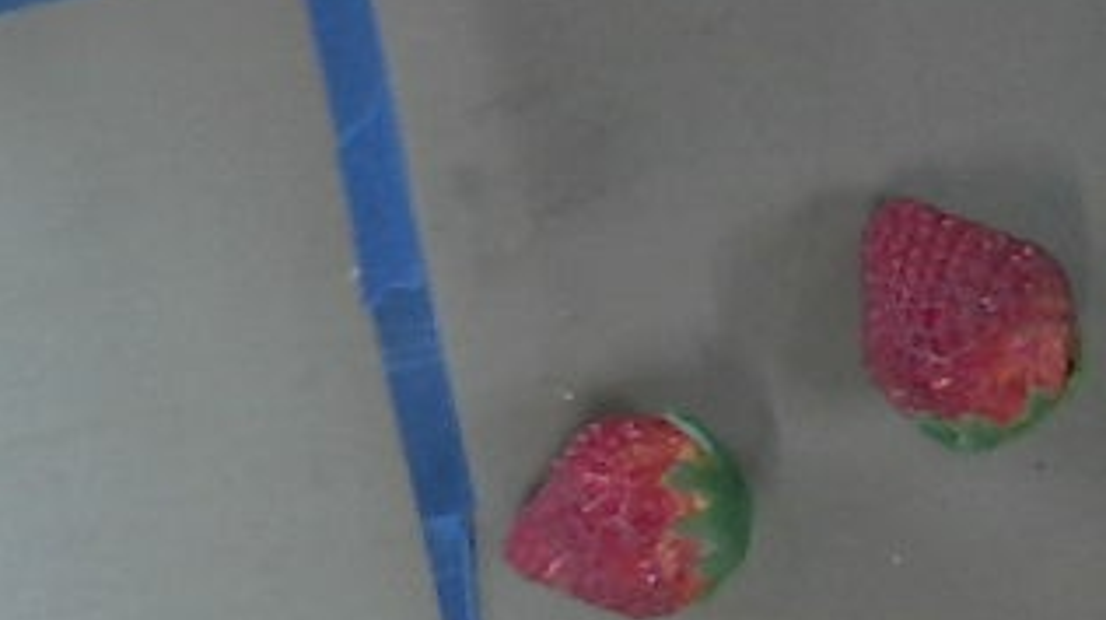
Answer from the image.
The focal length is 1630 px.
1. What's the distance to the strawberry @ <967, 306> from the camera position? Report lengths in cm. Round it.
24
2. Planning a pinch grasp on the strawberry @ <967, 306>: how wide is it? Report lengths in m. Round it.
0.03
